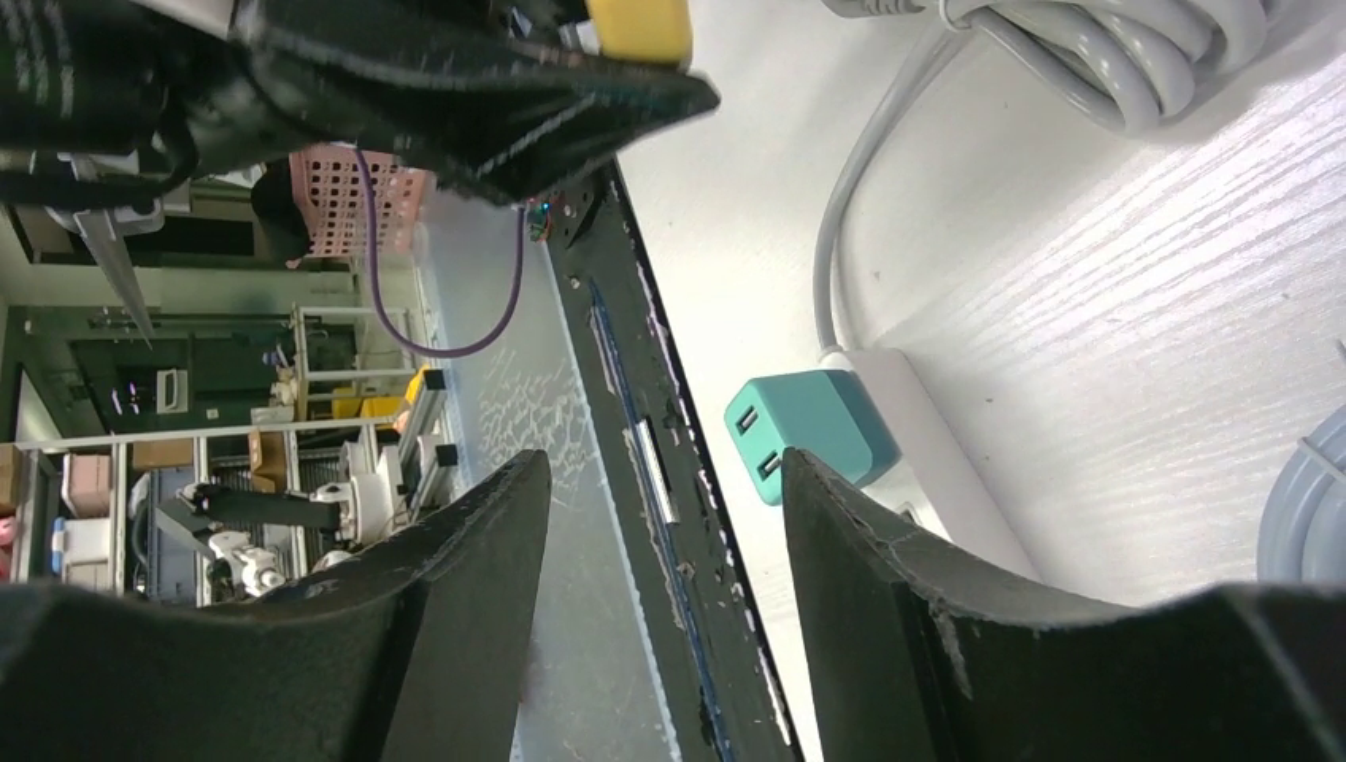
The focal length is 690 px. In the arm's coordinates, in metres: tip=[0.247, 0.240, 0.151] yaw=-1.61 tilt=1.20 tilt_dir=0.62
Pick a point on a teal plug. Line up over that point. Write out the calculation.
Teal plug: at (805, 411)
Where the gripper would land: (1031, 420)
Error right in the image ~ -0.042 m
Error up in the image ~ 0.002 m
Image right, in the arm's axes = (cos(yaw), sin(yaw)) = (cos(-1.61), sin(-1.61)) = (-0.039, -0.999)
Image up, in the arm's axes = (-sin(yaw), cos(yaw)) = (0.999, -0.039)
Move = error right * image right + error up * image up = -0.042 * (-0.039, -0.999) + 0.002 * (0.999, -0.039) = (0.004, 0.042) m
Target = tip + move = (0.247, 0.240) + (0.004, 0.042) = (0.251, 0.282) m
Length of the move = sqrt(0.004**2 + 0.042**2) = 0.042 m
Lined up already (within 0.02 m)? 0.042 >= 0.02, so no
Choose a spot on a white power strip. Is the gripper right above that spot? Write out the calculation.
White power strip: at (932, 483)
Where the gripper would land: (1031, 420)
Error right in the image ~ -0.020 m
Error up in the image ~ -0.023 m
Image right, in the arm's axes = (cos(yaw), sin(yaw)) = (cos(-1.61), sin(-1.61)) = (-0.039, -0.999)
Image up, in the arm's axes = (-sin(yaw), cos(yaw)) = (0.999, -0.039)
Move = error right * image right + error up * image up = -0.020 * (-0.039, -0.999) + (-0.023) * (0.999, -0.039) = (-0.022, 0.021) m
Target = tip + move = (0.247, 0.240) + (-0.022, 0.021) = (0.225, 0.261) m
Length of the move = sqrt((-0.022)**2 + 0.021**2) = 0.030 m
Lined up (within 0.02 m)? 0.030 >= 0.02, so no
